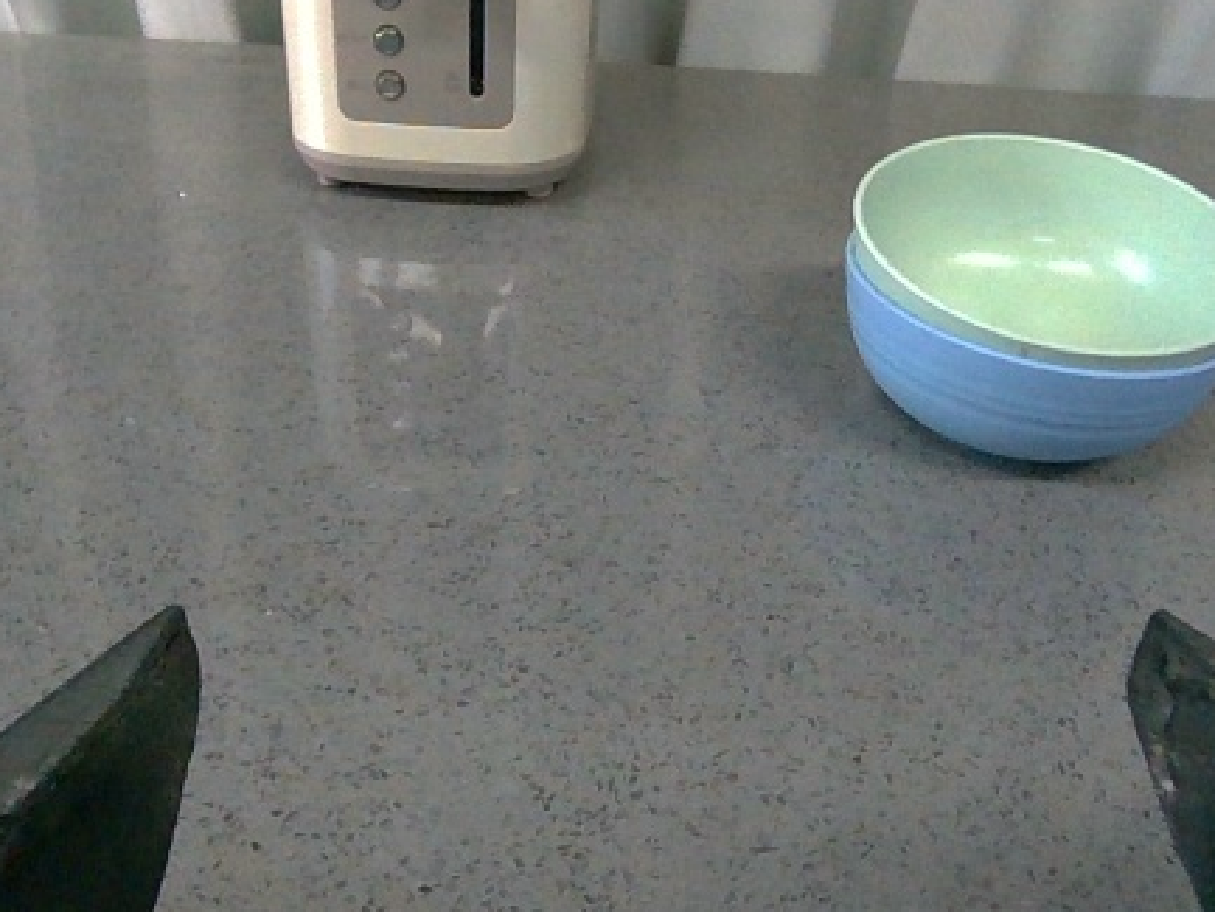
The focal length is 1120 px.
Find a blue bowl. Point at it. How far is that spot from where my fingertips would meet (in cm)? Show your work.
Where the fingertips would meet: pixel (647, 651), depth ~ 10.2 cm
Blue bowl: pixel (1008, 405), depth ~ 35.2 cm
Ahead = object depth - fingertip depth = 35.2 - 10.2 = 25.0 cm
Right of the fingertips ~ 13.6 cm
Down from the fingertips ~ -2.4 cm
Straight-line distance = sqrt(ahead**2 + right**2 + down**2) = sqrt(25.0**2 + 13.6**2 + (-2.4)**2) = 28.6 cm
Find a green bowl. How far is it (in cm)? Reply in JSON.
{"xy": [1039, 245], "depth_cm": 44.2}
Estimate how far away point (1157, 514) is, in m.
0.367
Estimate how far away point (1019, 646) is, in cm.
31.4
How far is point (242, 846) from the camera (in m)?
0.252
